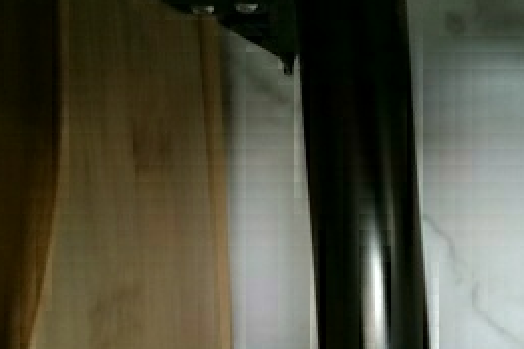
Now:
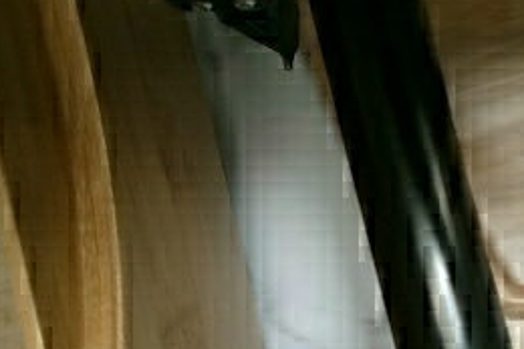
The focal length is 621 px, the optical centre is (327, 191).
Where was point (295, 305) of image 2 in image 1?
[499, 292]
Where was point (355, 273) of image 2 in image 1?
out of view
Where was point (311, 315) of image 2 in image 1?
[514, 305]
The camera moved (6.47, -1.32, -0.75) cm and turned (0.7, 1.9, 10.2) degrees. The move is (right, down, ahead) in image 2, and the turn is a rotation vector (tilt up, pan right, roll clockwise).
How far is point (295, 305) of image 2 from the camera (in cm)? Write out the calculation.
In image 1: (499, 292)
Lens distortion: small
With the camera's turn undone = (499, 292) rotated by (-0.7, -1.9, -10.2) degrees = (493, 269)
Shift in x = 493 - 295 = 198 px
Pixels from centre = 493 - 327 = 166 px
Depth = (focal length * move right - pixels from centre * move ahead) / shift = (621 * 6.47 - 166 * (-0.75)) / 198 = (4017.87 - (-124.5)) / 198 = 4142.37 / 198 = 20.9 cm
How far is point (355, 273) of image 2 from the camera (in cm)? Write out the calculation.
In image 1: out of view, so can't triangulate
Depth by eye ≈ 20.8 cm
